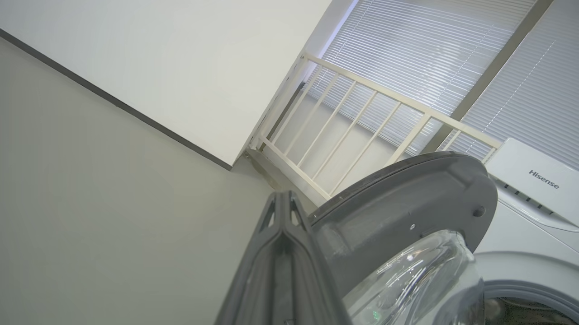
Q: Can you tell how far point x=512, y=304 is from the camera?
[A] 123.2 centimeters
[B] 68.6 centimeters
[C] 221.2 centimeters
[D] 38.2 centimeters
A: [D]
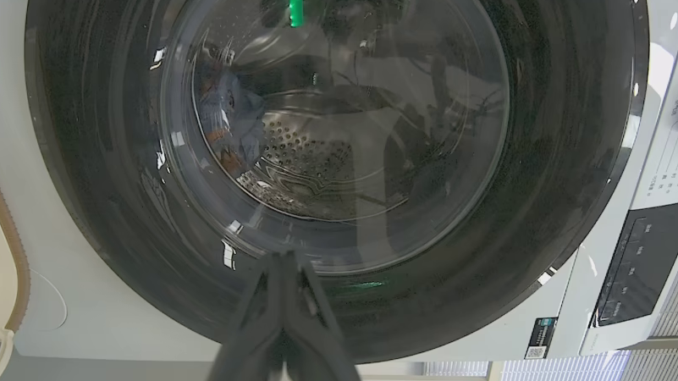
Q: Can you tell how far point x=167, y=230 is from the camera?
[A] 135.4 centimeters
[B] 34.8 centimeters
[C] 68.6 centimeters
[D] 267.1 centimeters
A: [B]
